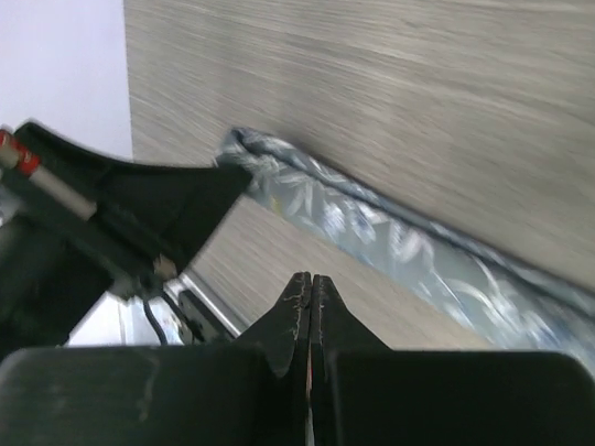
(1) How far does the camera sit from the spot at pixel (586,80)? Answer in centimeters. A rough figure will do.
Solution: ~15 centimeters
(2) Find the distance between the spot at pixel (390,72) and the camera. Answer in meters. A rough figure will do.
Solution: ~0.21 meters
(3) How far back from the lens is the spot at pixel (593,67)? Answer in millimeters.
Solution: ~144 millimeters
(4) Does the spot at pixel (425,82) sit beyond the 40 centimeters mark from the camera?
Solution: no
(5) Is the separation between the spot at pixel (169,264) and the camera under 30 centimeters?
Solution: yes
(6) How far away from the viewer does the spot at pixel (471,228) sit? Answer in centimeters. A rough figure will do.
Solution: ~19 centimeters
